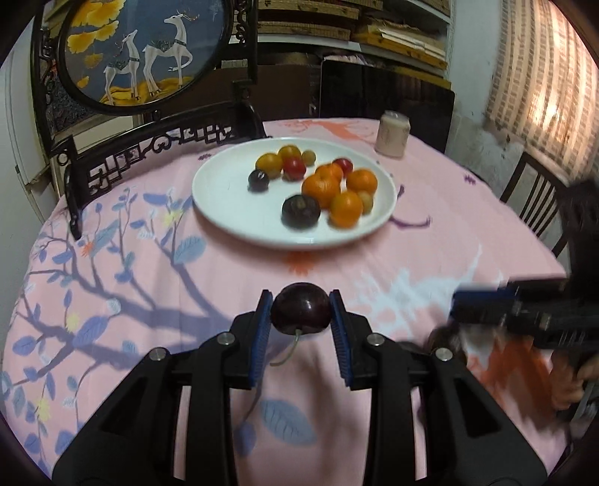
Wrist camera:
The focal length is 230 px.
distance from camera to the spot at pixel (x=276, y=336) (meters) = 0.162
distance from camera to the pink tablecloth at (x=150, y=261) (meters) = 0.199
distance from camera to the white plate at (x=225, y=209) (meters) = 0.257
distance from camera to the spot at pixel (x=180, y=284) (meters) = 0.180
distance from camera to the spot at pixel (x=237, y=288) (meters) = 0.189
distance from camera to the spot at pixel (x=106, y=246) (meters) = 0.208
